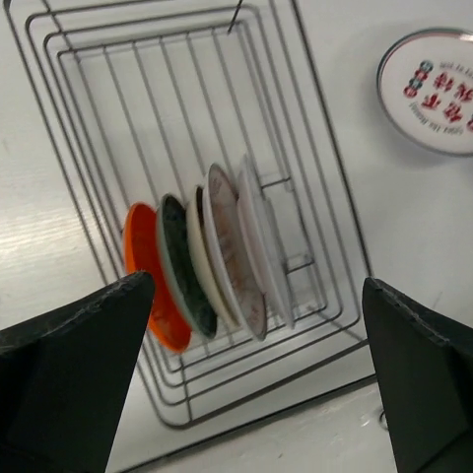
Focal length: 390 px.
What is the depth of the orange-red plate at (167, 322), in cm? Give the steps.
Physical span ≈ 13.4 cm
Edge pixels: (131, 207), (173, 351)
Span in pixels = √((173 − 131)² + (351 − 207)²) = 150 px
Depth = focal length × physical span ÷ span in pixels = 390 × 13.4 ÷ 150 = 34.8 cm
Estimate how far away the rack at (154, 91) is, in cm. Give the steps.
Physical span ≈ 32.6 cm
Edge pixels: (80, 220), (333, 133)
Span in pixels = √((333 − 80)² + (220 − 133)²) = 268 px
Depth = focal length × physical span ÷ span in pixels = 390 × 32.6 ÷ 268 = 47.4 cm
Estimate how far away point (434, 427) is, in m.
0.084
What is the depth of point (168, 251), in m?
0.320
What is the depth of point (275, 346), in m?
0.498
